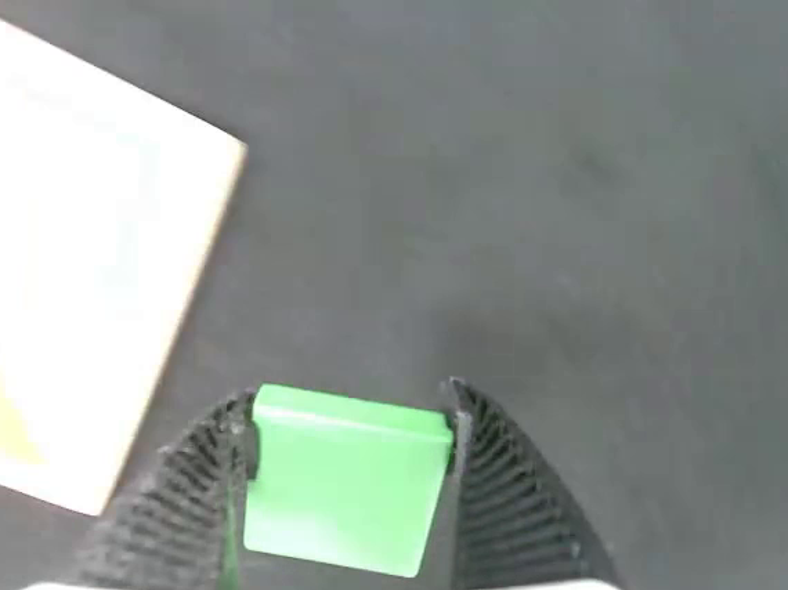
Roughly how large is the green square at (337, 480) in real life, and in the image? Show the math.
Physical size: about 3.6 cm
Opposite edges: (258, 467), (437, 497)
Size in the image = sqrt((437 - 258)^2 + (497 - 467)^2) = 181 px
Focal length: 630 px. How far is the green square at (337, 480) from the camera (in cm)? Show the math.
Distance from the camera = focal length * physical size / size in the image = 630 * 3.6 / 181 = 12.5 cm
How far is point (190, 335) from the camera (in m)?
0.18
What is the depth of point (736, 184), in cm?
18.3
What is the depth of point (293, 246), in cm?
17.8
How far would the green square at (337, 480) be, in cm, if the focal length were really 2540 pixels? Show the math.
Distance from the camera = focal length * physical size / size in the image = 2540 * 3.6 / 181 = 50.5 cm
